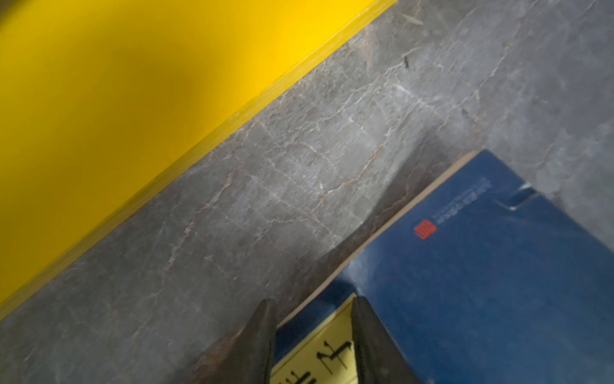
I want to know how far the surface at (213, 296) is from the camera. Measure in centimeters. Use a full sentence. Measured from the camera, the surface at (213, 296) is 11.0 centimetres away.
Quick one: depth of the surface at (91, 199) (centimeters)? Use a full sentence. The z-distance from the camera to the surface at (91, 199) is 10.2 centimetres.
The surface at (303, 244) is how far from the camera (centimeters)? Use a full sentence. The range from the camera to the surface at (303, 244) is 10.8 centimetres.
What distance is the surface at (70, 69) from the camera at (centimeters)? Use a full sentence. Relative to the camera, the surface at (70, 69) sits at a depth of 10.3 centimetres.
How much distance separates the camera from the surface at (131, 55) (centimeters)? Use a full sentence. From the viewpoint of this photo, the surface at (131, 55) is 10.2 centimetres away.
